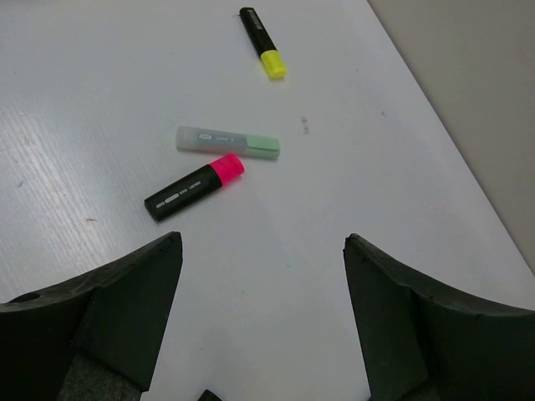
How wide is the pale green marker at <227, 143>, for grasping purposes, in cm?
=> 2.3 cm
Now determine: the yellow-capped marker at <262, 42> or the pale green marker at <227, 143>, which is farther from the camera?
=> the yellow-capped marker
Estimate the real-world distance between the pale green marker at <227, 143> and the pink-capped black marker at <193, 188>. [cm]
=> 6.6 cm
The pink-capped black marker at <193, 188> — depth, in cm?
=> 31.4 cm
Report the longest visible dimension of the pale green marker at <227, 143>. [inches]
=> 4.5 in
